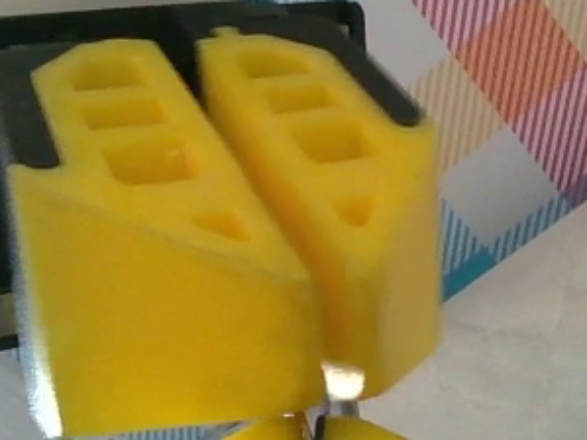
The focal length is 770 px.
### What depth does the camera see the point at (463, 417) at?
56.8cm

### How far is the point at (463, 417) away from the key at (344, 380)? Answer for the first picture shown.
51.6cm

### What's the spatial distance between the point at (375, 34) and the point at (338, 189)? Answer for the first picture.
59.6cm

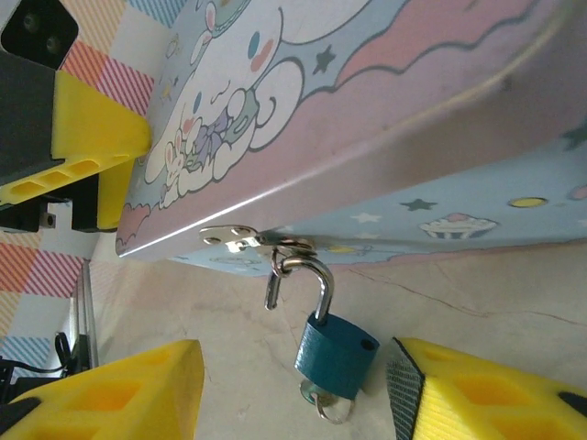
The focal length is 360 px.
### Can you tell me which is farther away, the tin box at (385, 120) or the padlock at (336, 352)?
the padlock

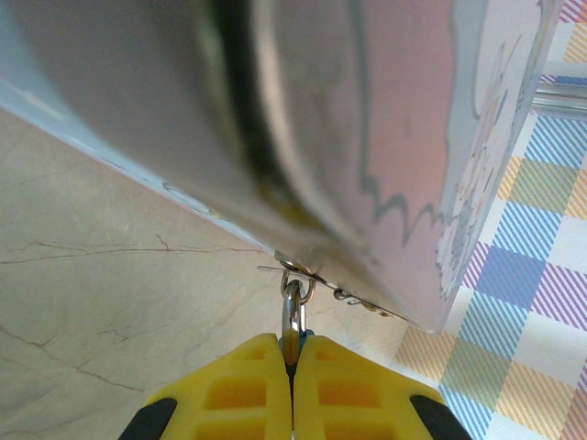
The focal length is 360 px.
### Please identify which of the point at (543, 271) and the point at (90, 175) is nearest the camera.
the point at (90, 175)

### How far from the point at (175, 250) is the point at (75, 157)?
4.3cm

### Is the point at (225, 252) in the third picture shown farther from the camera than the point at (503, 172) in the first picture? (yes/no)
no

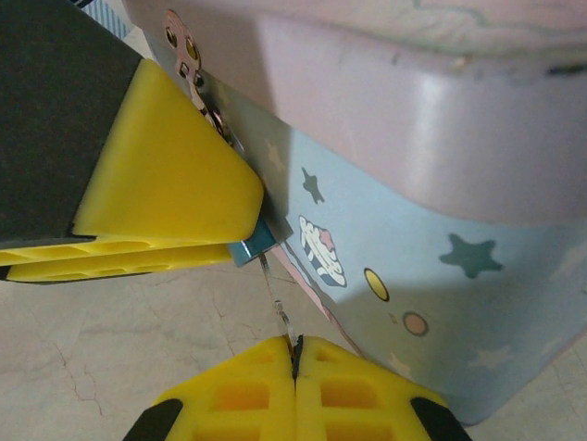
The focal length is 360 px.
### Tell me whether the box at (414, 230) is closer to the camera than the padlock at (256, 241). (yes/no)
yes

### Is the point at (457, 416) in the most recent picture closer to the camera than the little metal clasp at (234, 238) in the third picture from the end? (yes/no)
yes

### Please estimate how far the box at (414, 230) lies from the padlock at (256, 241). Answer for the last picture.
5.0cm

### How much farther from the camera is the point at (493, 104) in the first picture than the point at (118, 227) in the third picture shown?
59.4cm

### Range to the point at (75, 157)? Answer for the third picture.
8.0cm

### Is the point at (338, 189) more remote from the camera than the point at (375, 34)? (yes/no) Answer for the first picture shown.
no

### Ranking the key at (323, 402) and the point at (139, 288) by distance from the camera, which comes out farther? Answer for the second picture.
the point at (139, 288)

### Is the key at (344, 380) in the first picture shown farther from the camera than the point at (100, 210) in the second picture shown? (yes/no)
no

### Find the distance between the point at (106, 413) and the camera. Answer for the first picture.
9.1cm

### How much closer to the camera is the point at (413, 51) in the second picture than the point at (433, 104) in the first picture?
63.7cm

